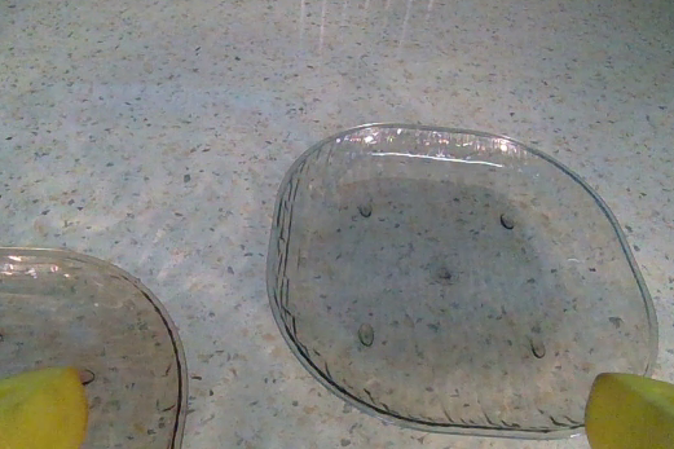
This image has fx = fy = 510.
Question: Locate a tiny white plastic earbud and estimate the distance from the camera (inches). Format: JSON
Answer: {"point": null, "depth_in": null}

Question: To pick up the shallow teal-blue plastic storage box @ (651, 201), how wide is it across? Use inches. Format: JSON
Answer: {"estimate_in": null}

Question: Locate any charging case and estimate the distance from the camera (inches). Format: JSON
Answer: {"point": null, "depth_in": null}

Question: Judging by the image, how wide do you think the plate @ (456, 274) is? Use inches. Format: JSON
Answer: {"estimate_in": 6.4}

